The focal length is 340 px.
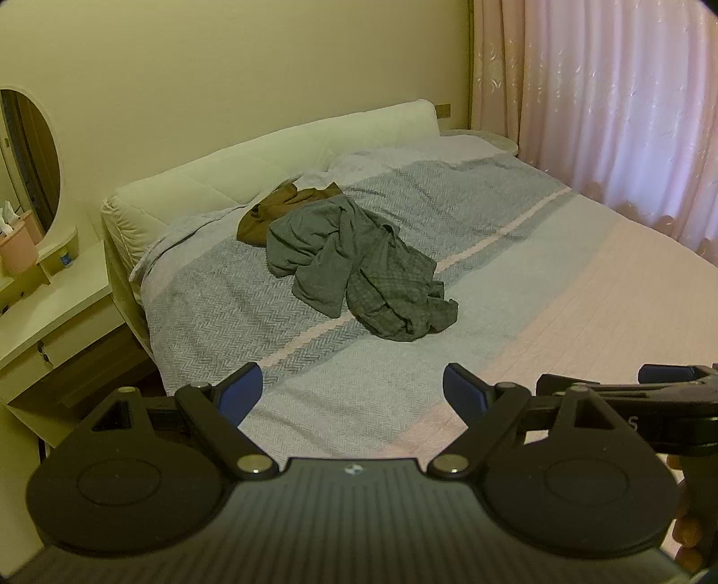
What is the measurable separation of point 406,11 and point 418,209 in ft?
4.342

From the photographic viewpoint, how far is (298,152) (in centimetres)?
111.6

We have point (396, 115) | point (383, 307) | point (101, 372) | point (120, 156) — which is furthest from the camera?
point (396, 115)

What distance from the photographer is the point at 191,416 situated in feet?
0.253

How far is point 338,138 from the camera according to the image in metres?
1.214

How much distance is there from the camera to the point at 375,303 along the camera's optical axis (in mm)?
666

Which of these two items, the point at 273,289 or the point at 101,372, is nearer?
the point at 273,289

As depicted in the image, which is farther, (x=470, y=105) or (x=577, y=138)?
(x=470, y=105)

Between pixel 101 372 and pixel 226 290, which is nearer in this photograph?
pixel 226 290

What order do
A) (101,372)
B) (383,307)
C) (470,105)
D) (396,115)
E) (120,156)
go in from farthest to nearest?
1. (470,105)
2. (396,115)
3. (101,372)
4. (120,156)
5. (383,307)

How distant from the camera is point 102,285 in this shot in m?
0.716

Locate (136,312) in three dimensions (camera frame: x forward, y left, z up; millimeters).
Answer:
(895, 719, -61)

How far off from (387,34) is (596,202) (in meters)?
1.269

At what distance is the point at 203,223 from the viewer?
33.31 inches

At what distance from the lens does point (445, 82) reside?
1.759 meters

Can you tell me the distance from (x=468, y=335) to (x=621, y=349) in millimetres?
385

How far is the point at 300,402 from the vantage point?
0.551m

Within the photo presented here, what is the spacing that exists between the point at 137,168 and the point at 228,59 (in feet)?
1.628

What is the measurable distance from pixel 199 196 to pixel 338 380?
0.727 metres

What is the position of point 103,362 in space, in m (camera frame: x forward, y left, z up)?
(1.135, 1.139, -0.302)

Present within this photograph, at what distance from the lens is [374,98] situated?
1454 millimetres

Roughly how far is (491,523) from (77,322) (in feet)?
3.567

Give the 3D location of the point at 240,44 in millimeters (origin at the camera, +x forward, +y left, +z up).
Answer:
(905, 440, 899)
